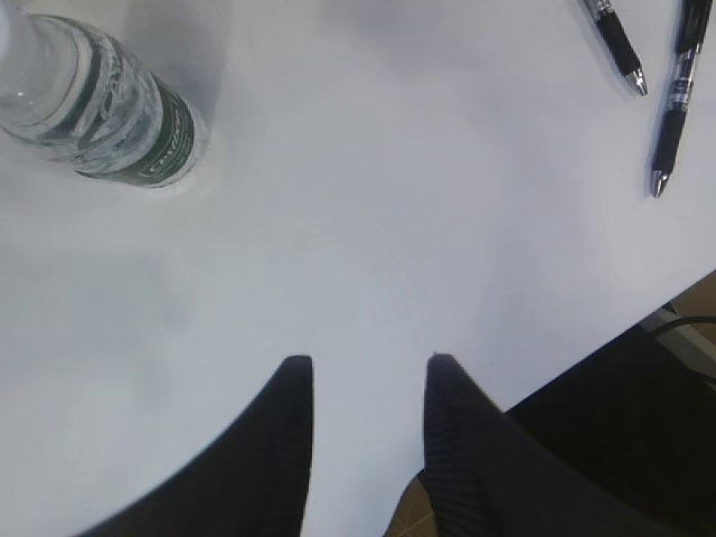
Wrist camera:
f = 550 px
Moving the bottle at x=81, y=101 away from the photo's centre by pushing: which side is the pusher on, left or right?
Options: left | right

right

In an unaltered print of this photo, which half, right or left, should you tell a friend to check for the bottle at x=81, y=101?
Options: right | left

left

